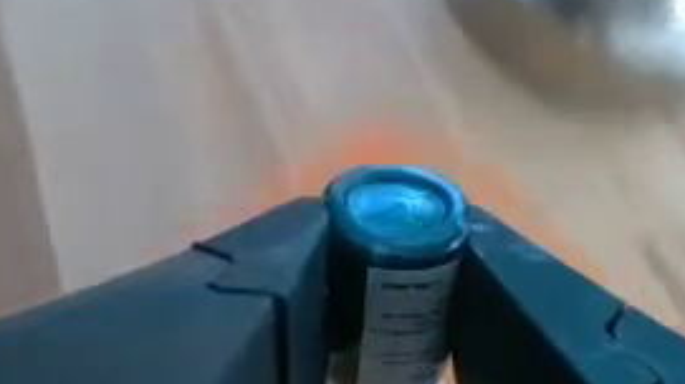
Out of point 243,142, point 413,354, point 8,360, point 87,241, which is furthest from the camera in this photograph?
point 243,142

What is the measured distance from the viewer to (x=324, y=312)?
0.300 feet

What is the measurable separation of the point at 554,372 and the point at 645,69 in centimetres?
23.7

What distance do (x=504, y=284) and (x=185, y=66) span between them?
0.664 feet

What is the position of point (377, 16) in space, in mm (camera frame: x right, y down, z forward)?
(13, -65, 298)

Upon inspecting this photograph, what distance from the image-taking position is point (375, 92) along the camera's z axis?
27.9cm

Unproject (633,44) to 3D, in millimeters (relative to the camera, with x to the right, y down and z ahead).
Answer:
(100, -51, 280)

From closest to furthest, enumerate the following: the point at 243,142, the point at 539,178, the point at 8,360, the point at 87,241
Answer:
the point at 8,360 < the point at 87,241 < the point at 243,142 < the point at 539,178

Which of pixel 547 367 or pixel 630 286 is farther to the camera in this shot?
pixel 630 286

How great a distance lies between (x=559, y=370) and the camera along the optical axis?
2.68 inches

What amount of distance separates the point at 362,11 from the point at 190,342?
9.83 inches

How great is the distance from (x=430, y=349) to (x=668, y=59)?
0.713ft

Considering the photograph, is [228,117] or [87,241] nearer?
[87,241]

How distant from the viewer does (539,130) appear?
0.945 feet

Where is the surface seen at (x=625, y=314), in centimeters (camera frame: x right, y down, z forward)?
(2.5, 1.1, 7.6)

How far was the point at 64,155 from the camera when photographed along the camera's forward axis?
9.43 inches

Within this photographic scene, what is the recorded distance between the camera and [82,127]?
9.66 inches

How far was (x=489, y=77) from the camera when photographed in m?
0.296

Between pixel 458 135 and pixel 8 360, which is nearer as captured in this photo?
pixel 8 360

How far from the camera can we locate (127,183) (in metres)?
0.239

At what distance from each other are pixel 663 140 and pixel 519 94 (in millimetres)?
55

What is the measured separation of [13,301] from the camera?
0.703ft

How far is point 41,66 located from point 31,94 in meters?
0.011
